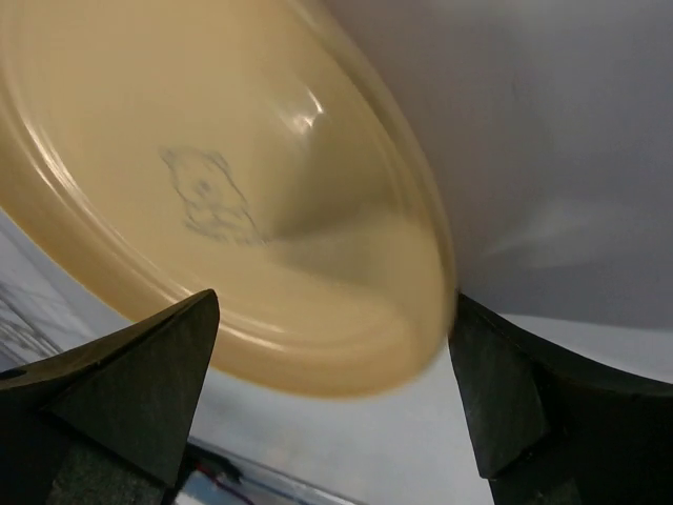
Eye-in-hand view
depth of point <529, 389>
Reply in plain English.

Point <529, 389> has a depth from the camera of 8.1 cm.

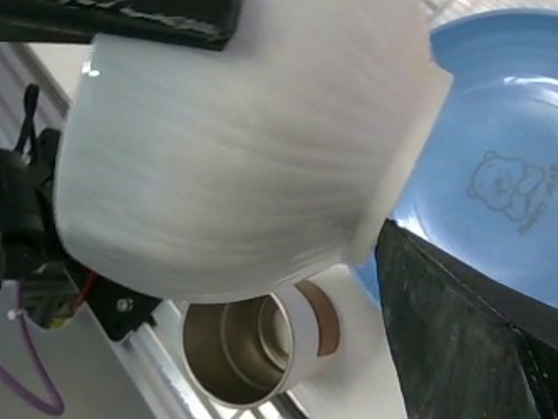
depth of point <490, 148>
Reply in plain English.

Point <490, 148> has a depth from the camera of 40.5 cm.

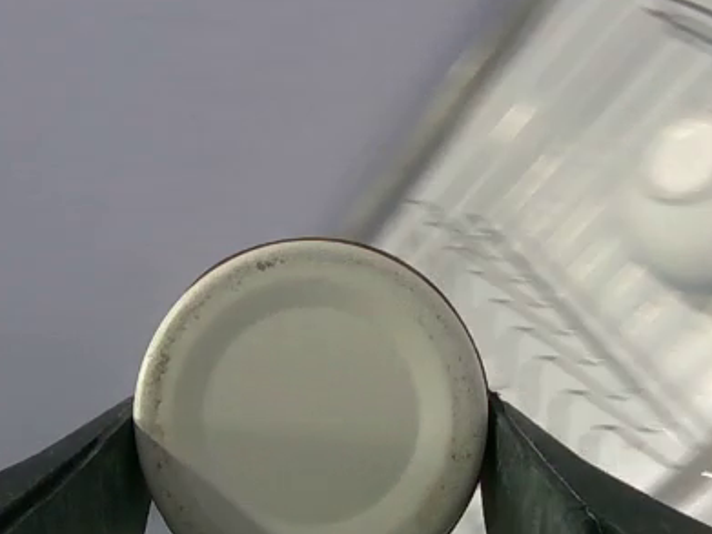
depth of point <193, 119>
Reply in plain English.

Point <193, 119> has a depth from the camera of 59.3 cm.

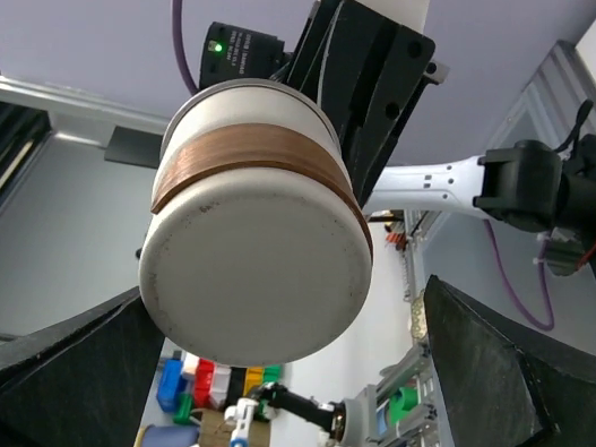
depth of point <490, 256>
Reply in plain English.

Point <490, 256> has a depth from the camera of 72.5 cm.

